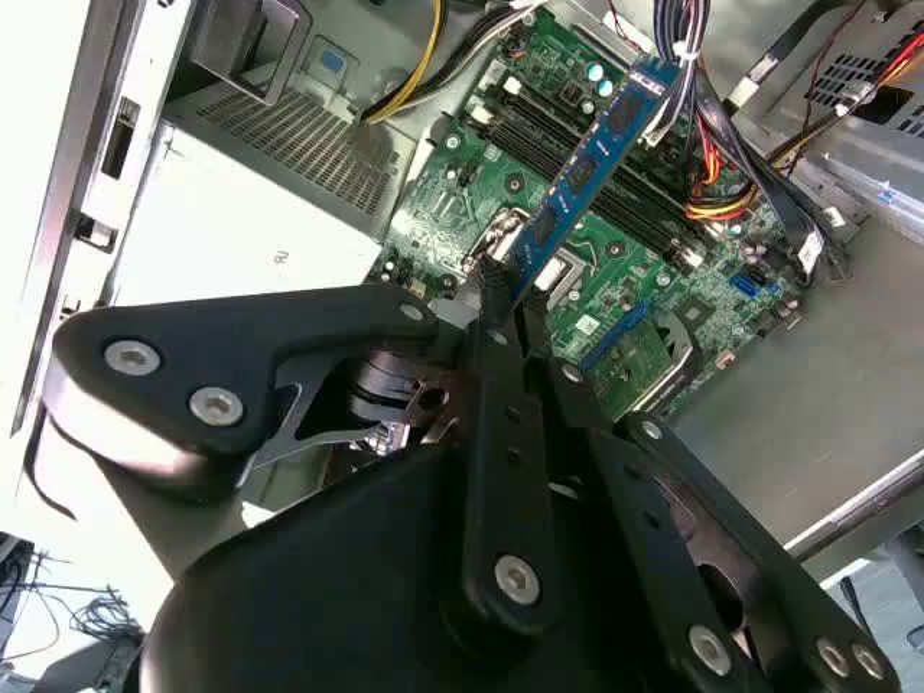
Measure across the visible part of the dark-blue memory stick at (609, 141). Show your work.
Actual span ~ 6.4 cm
Endpoints: (516, 277), (664, 61)
Apparent span = sqrt((664 - 516)**2 + (277 - 61)**2) = 262 px
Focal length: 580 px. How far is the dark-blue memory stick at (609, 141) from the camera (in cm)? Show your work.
Distance = focal length * actual span / apparent span = 580 * 6.4 / 262 = 14.2 cm
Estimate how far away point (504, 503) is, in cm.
7.3
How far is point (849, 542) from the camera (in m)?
0.266
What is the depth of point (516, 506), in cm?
7.4
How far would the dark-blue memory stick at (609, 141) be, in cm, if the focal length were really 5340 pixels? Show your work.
Distance = focal length * actual span / apparent span = 5340 * 6.4 / 262 = 130.4 cm
